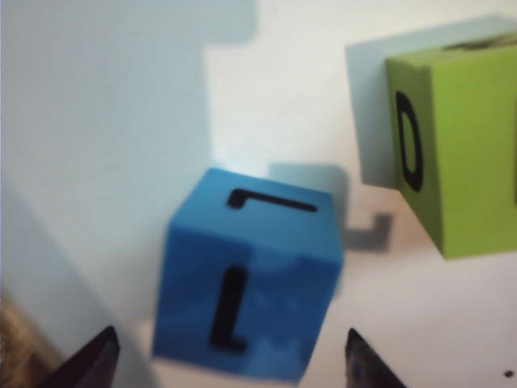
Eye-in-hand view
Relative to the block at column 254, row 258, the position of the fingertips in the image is lower.
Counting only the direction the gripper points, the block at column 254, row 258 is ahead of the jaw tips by 0.020 m.
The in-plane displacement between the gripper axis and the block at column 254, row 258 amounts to 0.006 m to the right and 0.011 m up.
